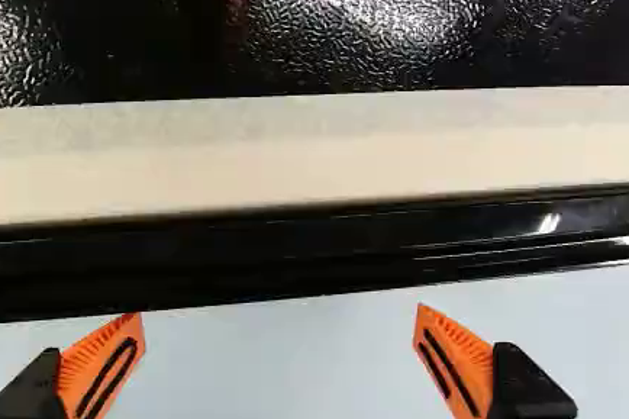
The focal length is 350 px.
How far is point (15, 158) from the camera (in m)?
0.163
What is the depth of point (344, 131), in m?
0.165
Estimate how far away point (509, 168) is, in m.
0.167
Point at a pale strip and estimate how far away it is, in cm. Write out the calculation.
Pixel: (44, 166)
Edge pixels: (284, 98), (292, 205)
Size in pixels = sqrt((292 - 284)**2 + (205 - 98)**2) = 107 px
Physical size ~ 5.1 cm
Distance from the camera = focal length * physical size / size in pixels = 350 * 5.1 / 107 = 16.7 cm
